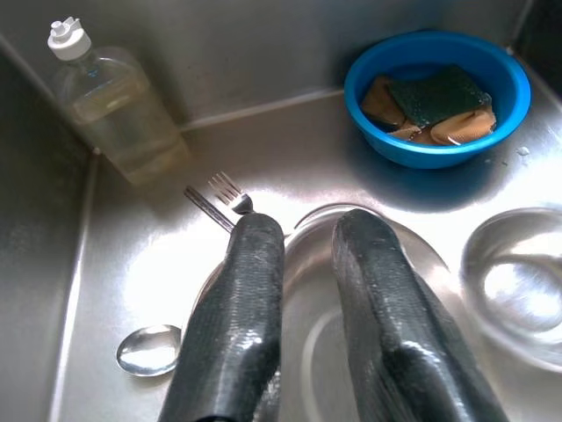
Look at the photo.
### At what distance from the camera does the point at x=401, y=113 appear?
34.1cm.

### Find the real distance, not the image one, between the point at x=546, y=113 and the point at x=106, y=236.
45.5cm.

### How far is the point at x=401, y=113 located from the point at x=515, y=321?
20.5cm.

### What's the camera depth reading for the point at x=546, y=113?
34.0cm.

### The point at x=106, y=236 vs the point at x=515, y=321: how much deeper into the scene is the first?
9.0cm.

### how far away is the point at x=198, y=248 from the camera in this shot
32.9cm.

